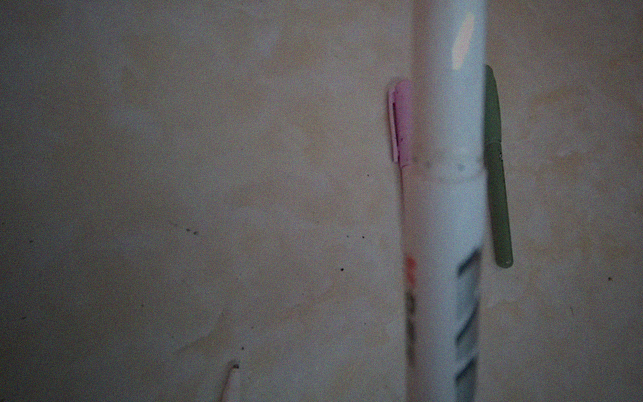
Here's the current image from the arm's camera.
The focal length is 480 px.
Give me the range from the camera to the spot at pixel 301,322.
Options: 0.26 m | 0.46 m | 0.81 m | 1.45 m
0.26 m
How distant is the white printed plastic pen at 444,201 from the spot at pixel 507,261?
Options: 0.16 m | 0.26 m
0.26 m
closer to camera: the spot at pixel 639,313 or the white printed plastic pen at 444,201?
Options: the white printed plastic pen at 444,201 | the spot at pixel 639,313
the white printed plastic pen at 444,201
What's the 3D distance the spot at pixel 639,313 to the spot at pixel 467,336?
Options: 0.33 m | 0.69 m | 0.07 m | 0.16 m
0.33 m
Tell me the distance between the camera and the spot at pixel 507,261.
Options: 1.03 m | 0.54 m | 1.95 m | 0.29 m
0.29 m
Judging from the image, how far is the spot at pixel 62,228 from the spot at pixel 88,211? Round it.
0.01 m.
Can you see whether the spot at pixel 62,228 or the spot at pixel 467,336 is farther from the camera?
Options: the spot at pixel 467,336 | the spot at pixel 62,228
the spot at pixel 62,228
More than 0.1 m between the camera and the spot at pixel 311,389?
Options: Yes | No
Yes
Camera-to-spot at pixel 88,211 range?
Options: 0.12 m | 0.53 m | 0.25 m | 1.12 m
0.25 m
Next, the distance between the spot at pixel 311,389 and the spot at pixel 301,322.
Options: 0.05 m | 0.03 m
0.03 m
